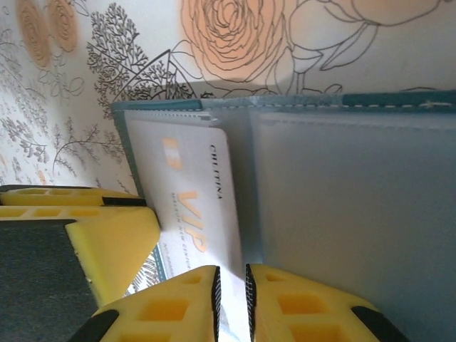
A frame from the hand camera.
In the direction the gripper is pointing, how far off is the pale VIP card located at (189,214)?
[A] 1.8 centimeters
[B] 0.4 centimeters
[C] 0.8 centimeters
A
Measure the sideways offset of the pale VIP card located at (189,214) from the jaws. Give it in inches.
0.6 inches left.
